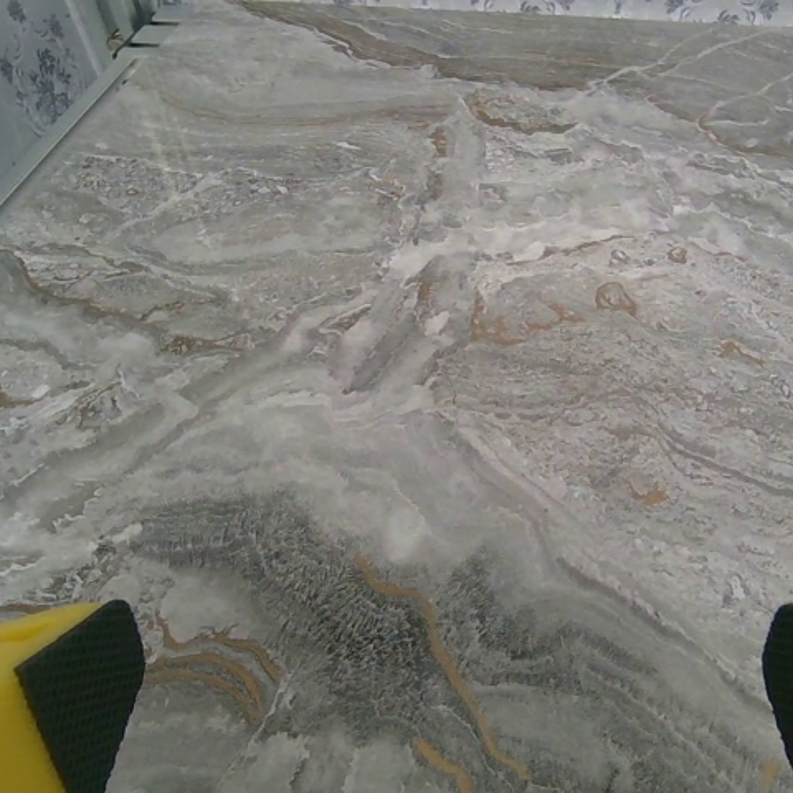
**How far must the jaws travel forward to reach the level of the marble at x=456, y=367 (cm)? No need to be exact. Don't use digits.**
twelve centimetres

